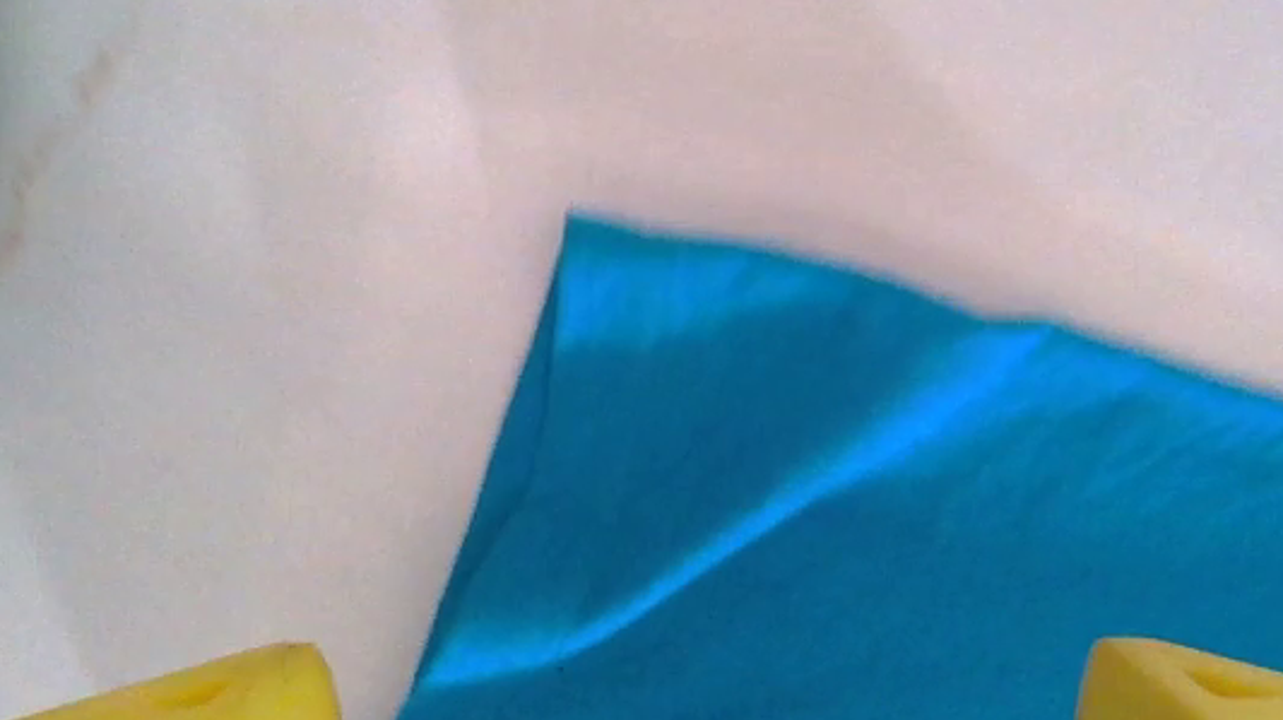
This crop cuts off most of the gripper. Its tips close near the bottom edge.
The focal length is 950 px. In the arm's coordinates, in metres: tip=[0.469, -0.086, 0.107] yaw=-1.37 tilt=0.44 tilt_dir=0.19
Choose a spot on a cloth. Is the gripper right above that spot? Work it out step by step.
Cloth: pixel (814, 530)
Where the gripper would land: (701, 518)
Error right in the picture: about 0.022 m
Error up in the picture: about -0.002 m
Picture right, in the arm's axes = (cos(yaw), sin(yaw)) = (cos(-1.37), sin(-1.37)) = (0.199, -0.980)
Picture up, in the arm's axes = (-sin(yaw), cos(yaw)) = (0.980, 0.199)
Move = error right * picture right + error up * picture up = 0.022 * (0.199, -0.980) + (-0.002) * (0.980, 0.199) = (0.002, -0.022) m
New position = tip + move = (0.469, -0.086) + (0.002, -0.022) = (0.471, -0.108) m
Distance to move = sqrt(0.002^2 + (-0.022)^2) = 0.022 m
Lined up (within 0.02 m)? 0.022 >= 0.02, so no
